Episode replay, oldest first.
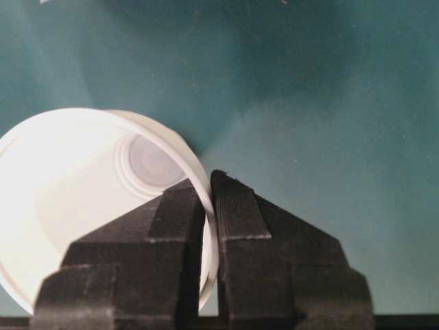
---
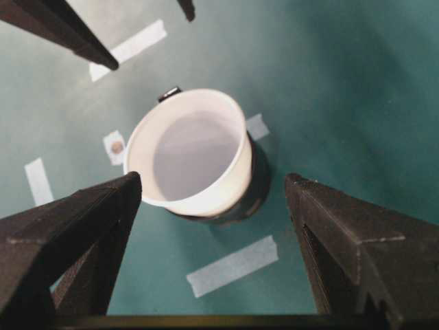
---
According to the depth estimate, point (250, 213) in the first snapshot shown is 10.7 cm from the camera.
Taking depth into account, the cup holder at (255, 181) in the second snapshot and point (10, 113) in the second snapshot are 26.1 cm apart.
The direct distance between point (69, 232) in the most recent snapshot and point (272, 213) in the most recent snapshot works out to 24.4 cm.
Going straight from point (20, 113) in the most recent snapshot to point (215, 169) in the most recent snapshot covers 23.8 cm.
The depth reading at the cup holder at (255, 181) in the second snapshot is 29.4 cm.
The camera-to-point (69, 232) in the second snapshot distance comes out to 9.9 cm.
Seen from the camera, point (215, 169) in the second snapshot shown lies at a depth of 27.4 cm.
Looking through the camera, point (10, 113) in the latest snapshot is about 42.0 cm away.
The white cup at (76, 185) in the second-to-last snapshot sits 16.4 cm from the camera.
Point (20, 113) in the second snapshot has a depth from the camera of 41.7 cm.
